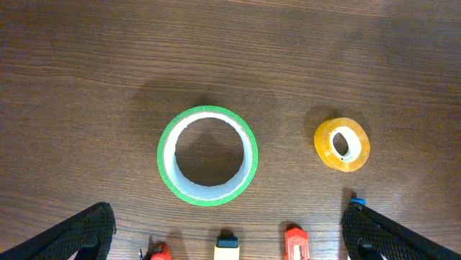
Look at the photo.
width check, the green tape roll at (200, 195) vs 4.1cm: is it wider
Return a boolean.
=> true
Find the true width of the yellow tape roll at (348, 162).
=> 5.4cm
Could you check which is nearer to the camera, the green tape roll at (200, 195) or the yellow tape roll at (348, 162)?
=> the green tape roll
